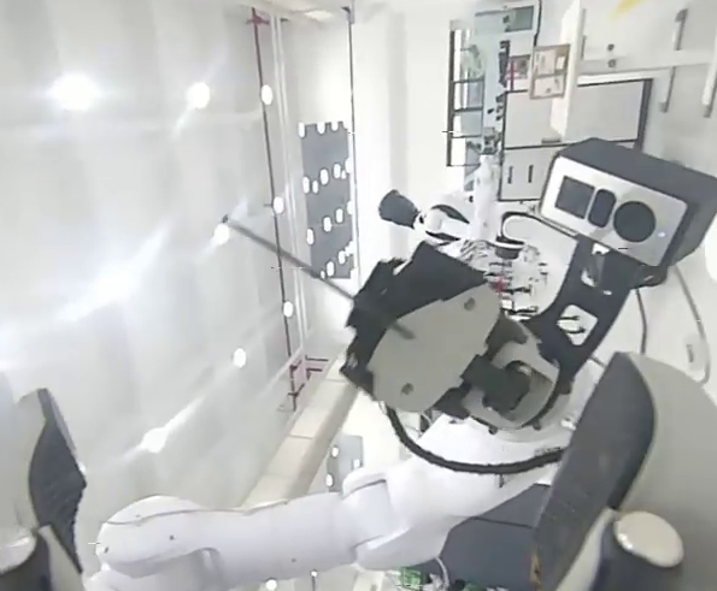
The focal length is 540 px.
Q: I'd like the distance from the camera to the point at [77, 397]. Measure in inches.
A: That's 175.2 in.
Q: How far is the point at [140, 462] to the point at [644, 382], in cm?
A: 581.9 cm
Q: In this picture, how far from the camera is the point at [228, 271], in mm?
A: About 6815 mm.
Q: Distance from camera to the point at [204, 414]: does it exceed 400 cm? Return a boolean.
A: true
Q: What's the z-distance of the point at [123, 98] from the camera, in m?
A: 5.184 m from the camera.
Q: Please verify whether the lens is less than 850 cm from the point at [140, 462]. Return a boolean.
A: true
